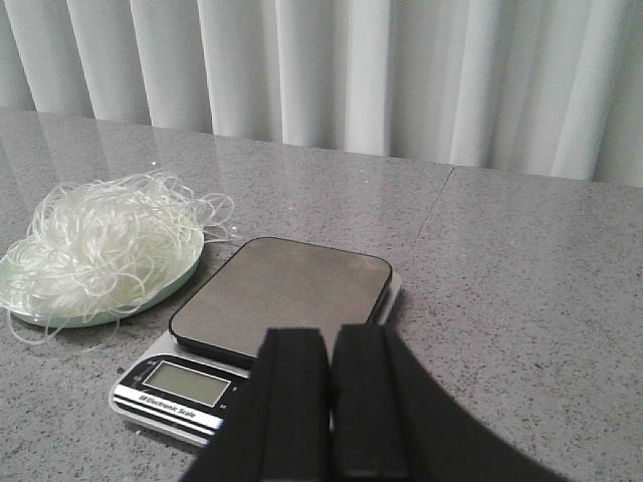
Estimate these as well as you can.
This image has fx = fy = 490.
Which is the far one, the surface at <124, 245> or the surface at <281, 456>? the surface at <124, 245>
Work out how far the surface at <191, 407> is from the surface at <340, 69>. [cm] 54.8 cm
which one closer to camera, the surface at <213, 451> or the surface at <340, 69>? the surface at <213, 451>
